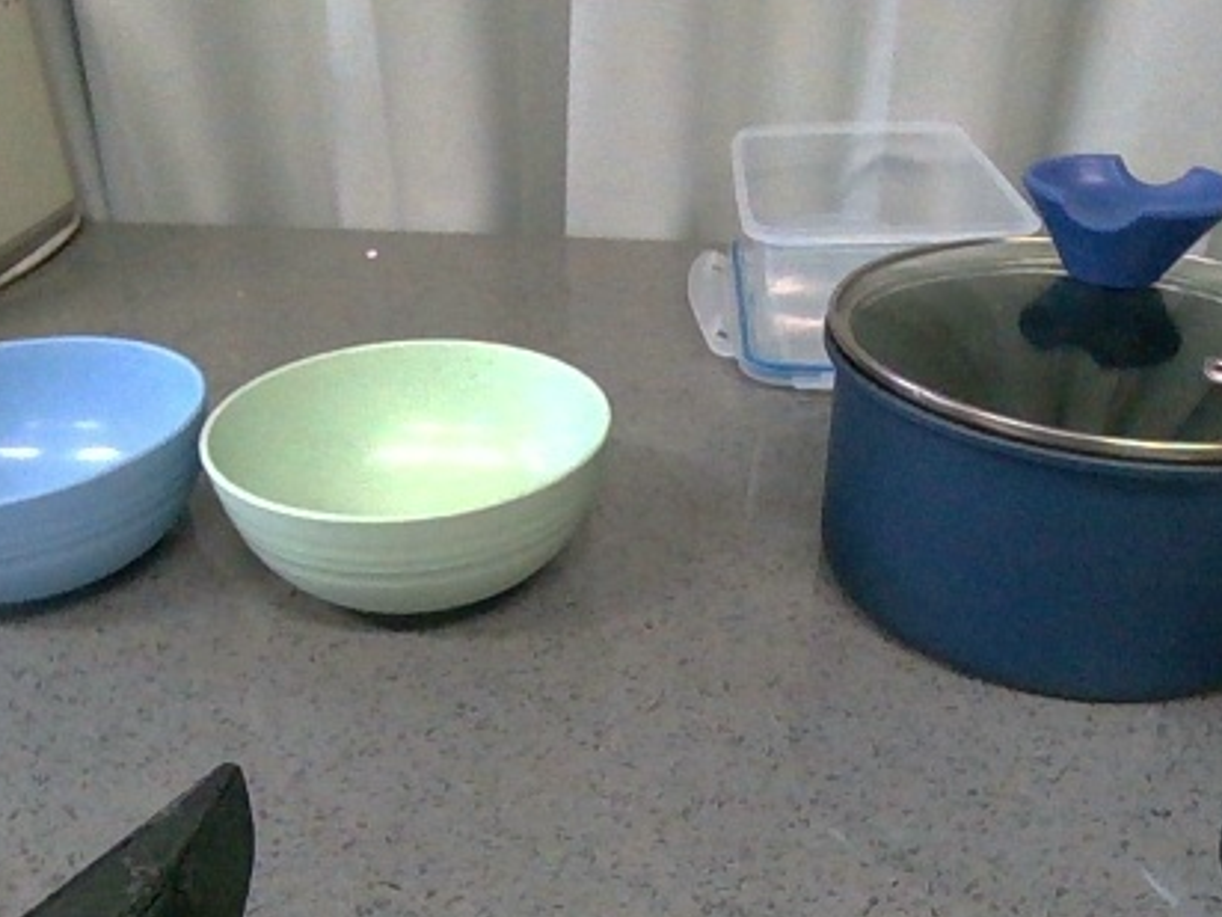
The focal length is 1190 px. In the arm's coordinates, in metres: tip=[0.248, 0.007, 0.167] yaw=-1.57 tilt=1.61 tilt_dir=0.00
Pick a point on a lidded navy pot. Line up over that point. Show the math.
Lidded navy pot: at (1092, 505)
Spot straight below the gripper: below the picture
Gap right in the picture: about 0.114 m
Gap up in the picture: about 0.198 m
Picture right, in the arm's axes = (cos(yaw), sin(yaw)) = (cos(-1.57), sin(-1.57)) = (0.001, -1.000)
Picture up, in the arm's axes = (-sin(yaw), cos(yaw)) = (1.000, 0.001)
Move = gap right * picture right + gap up * picture up = 0.114 * (0.001, -1.000) + 0.198 * (1.000, 0.001) = (0.198, -0.114) m
New position = tip + move = (0.248, 0.007) + (0.198, -0.114) = (0.446, -0.107) m
Distance to move = sqrt(0.198^2 + (-0.114)^2) = 0.228 m
Lined up before moving (within 0.02 m)? 0.228 >= 0.02, so no
